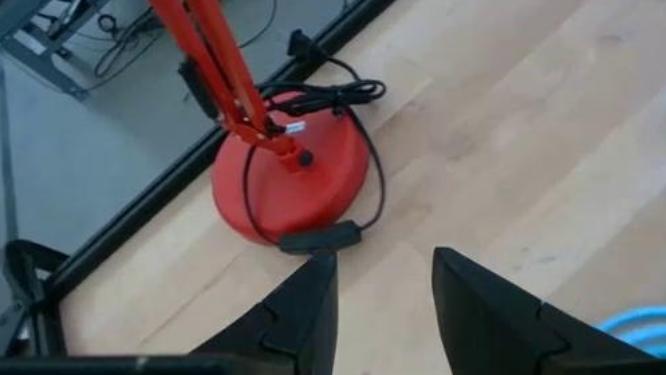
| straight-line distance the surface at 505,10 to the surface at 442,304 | 36.3 centimetres |
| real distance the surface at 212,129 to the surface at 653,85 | 37.9 centimetres |
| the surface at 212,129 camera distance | 44.6 centimetres |
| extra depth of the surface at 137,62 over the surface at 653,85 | 220.1 centimetres |
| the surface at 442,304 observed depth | 9.6 centimetres |
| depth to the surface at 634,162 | 27.7 centimetres |
